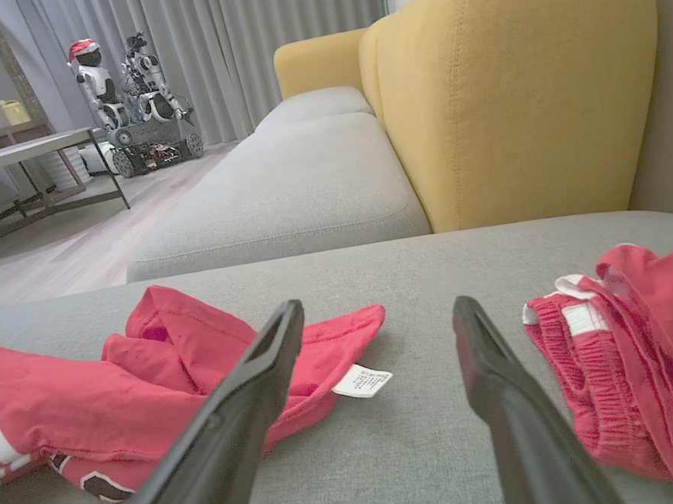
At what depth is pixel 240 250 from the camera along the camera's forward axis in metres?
0.655

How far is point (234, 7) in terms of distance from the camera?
3.329 metres

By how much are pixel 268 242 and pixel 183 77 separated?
3.524 m

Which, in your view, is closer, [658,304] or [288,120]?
[658,304]

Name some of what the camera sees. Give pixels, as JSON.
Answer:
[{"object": "table", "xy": [1, 151]}]

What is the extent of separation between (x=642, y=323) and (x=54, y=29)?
4.519 m

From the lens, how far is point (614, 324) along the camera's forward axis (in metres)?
0.183

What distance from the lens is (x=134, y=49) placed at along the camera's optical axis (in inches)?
124.41

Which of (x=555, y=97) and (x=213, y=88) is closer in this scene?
(x=555, y=97)

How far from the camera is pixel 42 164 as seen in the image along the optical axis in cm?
284.6

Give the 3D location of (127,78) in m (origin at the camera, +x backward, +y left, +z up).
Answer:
(-3.220, 1.661, 1.386)

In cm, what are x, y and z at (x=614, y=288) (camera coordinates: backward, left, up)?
(-20.0, -16.2, -2.1)

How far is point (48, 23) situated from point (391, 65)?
3.755 m

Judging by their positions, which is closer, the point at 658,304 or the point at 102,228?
the point at 658,304

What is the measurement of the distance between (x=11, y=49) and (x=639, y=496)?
411.7cm

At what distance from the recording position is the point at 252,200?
2.442 ft

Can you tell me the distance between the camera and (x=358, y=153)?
0.932 metres

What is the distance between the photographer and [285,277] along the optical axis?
429 mm
